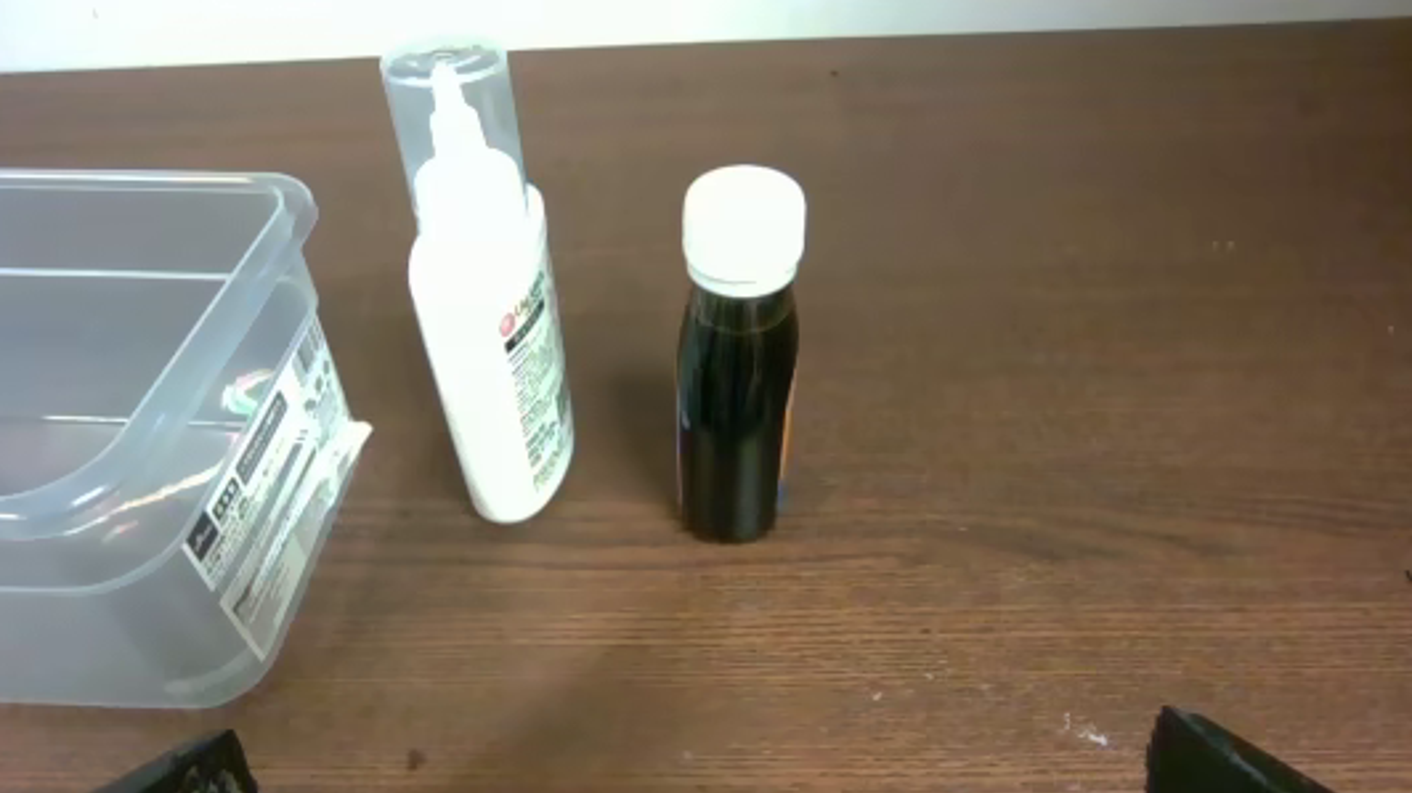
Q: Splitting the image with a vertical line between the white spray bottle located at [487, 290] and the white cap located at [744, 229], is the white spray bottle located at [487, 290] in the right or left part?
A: left
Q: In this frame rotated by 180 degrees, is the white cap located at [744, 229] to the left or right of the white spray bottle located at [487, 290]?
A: left
